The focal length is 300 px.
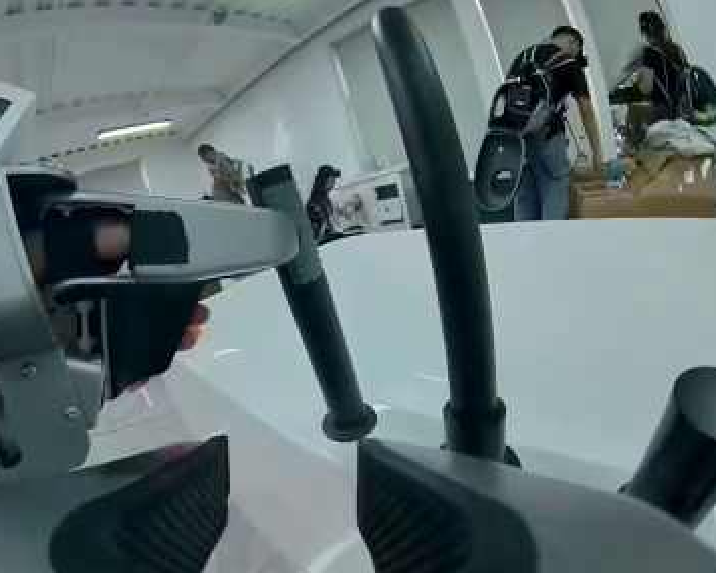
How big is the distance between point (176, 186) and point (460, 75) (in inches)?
198.11

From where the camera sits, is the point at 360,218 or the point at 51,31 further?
the point at 360,218

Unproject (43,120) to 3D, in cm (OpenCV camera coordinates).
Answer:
(-402.7, -229.8, 239.0)

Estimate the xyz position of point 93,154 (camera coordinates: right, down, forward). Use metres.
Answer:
(-4.718, -2.507, 4.015)

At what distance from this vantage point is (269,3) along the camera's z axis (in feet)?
8.626

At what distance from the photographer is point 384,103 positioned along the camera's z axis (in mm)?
3562

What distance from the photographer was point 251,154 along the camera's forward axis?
15.874ft

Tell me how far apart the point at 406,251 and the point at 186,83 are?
4.894 meters

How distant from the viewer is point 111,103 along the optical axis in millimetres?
3072

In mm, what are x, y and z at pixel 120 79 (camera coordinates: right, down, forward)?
(-2945, -2778, 2740)

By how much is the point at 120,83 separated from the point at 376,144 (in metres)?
3.597

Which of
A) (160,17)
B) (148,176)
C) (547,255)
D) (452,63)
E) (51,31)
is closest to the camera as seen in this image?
(547,255)

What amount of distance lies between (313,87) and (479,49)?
2211 millimetres

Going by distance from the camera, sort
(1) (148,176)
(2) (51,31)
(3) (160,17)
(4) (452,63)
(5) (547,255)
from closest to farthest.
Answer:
(5) (547,255) < (2) (51,31) < (3) (160,17) < (4) (452,63) < (1) (148,176)

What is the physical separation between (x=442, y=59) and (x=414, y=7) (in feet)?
2.360

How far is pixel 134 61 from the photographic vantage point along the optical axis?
255.4 cm

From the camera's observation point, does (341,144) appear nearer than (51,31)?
No

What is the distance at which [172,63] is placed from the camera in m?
3.004

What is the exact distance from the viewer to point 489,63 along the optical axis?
275.7cm

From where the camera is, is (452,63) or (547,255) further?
(452,63)

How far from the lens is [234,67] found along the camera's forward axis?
382.0 centimetres

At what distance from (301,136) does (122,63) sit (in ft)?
8.717

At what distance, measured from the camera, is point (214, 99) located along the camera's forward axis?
4279 mm
